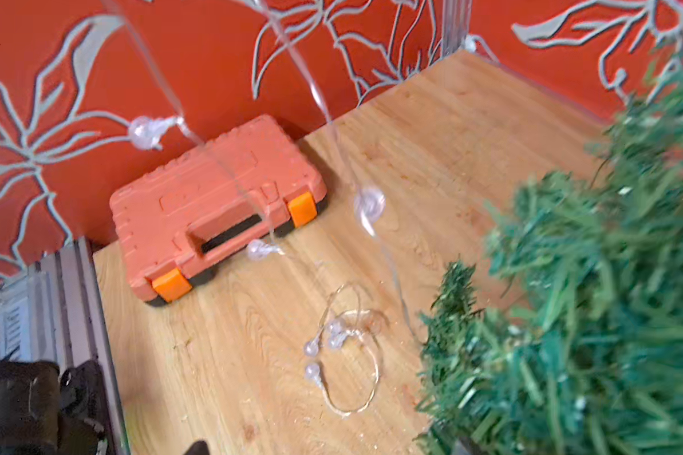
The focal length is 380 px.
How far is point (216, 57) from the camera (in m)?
0.552
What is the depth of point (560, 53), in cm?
58.6
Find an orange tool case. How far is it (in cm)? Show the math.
Position in the image: (186, 218)
Edges: (123, 257), (305, 158)
Span in the image = √((305 − 123)² + (257 − 158)²) = 207 px
True span ≈ 26.4 cm
Depth = focal length × true span ÷ span in the image = 380 × 26.4 ÷ 207 = 48.5 cm
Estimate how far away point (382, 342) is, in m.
0.421
